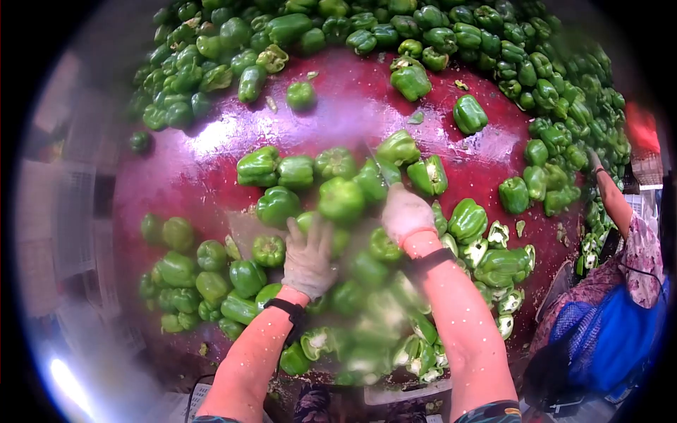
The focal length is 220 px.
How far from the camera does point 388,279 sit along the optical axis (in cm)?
43.6

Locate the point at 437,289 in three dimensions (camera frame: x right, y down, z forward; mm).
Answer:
(118, 82, 255)

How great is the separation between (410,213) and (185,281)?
20.26 inches

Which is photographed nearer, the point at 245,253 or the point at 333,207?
the point at 333,207

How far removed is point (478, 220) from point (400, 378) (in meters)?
0.48

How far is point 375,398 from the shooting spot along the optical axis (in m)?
0.55

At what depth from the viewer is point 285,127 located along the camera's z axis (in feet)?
1.50

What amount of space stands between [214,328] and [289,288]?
0.35m

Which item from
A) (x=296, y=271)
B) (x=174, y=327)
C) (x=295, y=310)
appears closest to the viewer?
(x=295, y=310)

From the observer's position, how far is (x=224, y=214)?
0.47 m

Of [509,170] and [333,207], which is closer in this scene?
[333,207]

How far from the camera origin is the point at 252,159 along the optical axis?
0.39 metres

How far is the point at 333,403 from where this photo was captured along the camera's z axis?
0.81m

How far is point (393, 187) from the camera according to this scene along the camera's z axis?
0.36 m

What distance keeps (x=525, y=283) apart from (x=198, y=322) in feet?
3.18

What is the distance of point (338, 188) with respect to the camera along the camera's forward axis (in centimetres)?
39.8

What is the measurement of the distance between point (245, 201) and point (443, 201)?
460 mm

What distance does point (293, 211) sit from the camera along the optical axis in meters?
0.41

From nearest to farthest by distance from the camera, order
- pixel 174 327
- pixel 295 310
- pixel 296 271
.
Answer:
pixel 295 310, pixel 296 271, pixel 174 327

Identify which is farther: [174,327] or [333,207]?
[174,327]

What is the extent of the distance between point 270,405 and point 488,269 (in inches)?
45.21

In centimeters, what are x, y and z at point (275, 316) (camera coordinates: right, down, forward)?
(-11.2, 14.5, 31.5)

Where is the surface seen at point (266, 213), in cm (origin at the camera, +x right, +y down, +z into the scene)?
(-14.6, -2.4, 38.5)
